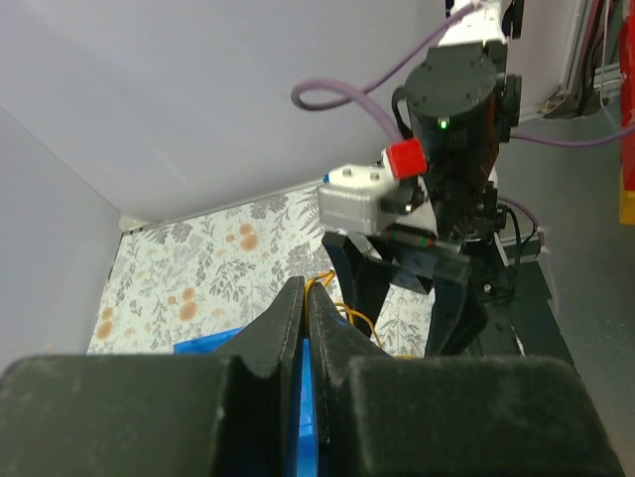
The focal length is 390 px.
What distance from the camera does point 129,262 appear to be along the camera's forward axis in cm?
89.8

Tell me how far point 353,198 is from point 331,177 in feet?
0.079

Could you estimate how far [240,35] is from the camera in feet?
2.011

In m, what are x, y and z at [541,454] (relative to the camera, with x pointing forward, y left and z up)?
(0.029, -0.018, -0.016)

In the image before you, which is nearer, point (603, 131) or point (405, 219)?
point (405, 219)

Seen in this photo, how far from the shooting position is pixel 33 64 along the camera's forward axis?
655mm

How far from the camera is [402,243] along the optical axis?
0.861 ft

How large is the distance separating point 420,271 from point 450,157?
0.084m

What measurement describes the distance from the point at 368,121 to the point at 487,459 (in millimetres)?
777

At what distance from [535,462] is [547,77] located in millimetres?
860

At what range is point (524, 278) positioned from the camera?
0.577 metres

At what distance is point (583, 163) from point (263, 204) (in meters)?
0.604

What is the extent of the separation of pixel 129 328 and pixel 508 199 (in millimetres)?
754

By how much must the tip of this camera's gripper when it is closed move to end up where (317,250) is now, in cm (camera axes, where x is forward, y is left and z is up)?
(58.5, -1.7, 0.1)

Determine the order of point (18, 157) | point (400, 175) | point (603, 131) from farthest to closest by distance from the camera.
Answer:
point (18, 157) > point (603, 131) > point (400, 175)

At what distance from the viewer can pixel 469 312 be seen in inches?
10.94

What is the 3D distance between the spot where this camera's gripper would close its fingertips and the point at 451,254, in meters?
0.133

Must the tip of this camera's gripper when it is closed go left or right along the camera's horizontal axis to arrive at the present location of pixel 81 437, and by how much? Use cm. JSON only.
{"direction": "left", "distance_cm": 1.6}

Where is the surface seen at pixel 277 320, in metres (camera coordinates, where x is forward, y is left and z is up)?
(0.101, 0.008, -0.020)

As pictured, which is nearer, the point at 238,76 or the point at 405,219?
the point at 405,219

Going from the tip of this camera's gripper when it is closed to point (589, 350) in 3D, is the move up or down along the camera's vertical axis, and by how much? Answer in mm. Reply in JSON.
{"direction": "down", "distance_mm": 122}

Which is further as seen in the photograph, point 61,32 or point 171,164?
point 171,164

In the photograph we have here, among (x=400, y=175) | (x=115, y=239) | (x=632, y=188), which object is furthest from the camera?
(x=115, y=239)

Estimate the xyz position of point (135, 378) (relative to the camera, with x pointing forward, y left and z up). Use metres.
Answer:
(0.033, 0.015, -0.012)

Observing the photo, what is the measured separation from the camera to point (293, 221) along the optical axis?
0.797 meters

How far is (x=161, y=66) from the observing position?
2.138 feet

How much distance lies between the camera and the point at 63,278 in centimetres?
78.4
